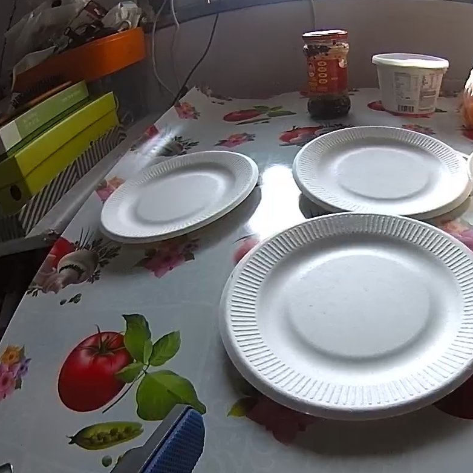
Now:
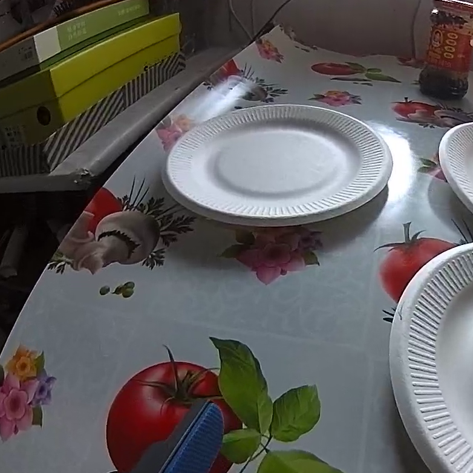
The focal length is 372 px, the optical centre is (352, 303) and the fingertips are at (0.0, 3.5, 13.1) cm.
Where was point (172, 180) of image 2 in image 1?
[104, 223]
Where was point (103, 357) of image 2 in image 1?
[58, 340]
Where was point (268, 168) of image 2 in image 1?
[171, 203]
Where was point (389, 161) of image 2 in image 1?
[256, 178]
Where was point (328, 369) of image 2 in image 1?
[188, 319]
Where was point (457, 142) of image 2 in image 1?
[312, 151]
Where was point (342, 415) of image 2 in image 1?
[192, 345]
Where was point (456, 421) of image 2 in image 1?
[266, 340]
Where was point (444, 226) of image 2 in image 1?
[301, 216]
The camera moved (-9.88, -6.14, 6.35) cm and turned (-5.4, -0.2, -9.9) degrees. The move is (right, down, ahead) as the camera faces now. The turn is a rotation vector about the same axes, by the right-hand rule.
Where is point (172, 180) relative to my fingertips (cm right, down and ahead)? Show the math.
Same point in image 1: (104, 223)
Lens distortion: too large to triangulate
Estimated depth ≈ 22.6 cm
Right of the camera ≈ -12.5 cm
Down from the camera ≈ -8.5 cm
Offset = (right, down, depth) - fingertips = (-12.5, -8.5, 22.6) - (0.0, 3.5, 13.1) = (-12.5, -12.0, 9.5) cm
Is that point where the fingertips would close? no
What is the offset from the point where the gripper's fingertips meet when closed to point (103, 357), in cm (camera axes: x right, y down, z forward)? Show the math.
Same point in image 1: (58, 340)
Lens distortion: too large to triangulate
Estimated depth ≈ 16.4 cm
Right of the camera ≈ -13.2 cm
Down from the camera ≈ 2.9 cm
Offset = (right, down, depth) - fingertips = (-13.2, 2.9, 16.4) - (0.0, 3.5, 13.1) = (-13.2, -0.6, 3.3) cm
Is that point where the fingertips would close? no
